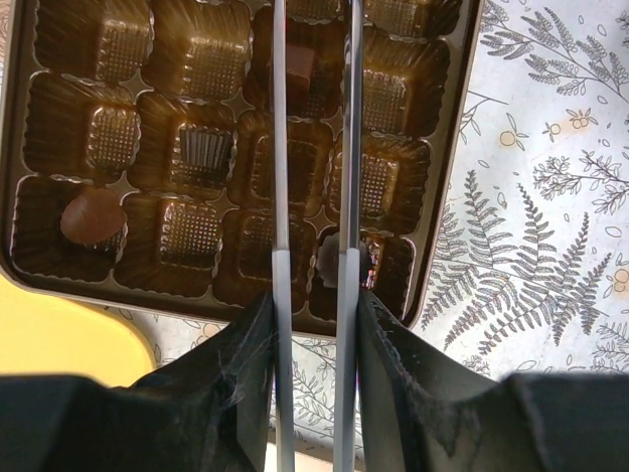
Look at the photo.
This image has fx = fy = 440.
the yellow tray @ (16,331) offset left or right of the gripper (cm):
16 to the left
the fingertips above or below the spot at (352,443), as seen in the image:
above
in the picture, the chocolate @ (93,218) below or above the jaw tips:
above
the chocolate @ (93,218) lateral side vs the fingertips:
left
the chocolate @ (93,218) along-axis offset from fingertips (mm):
63
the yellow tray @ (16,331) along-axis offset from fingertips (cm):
3
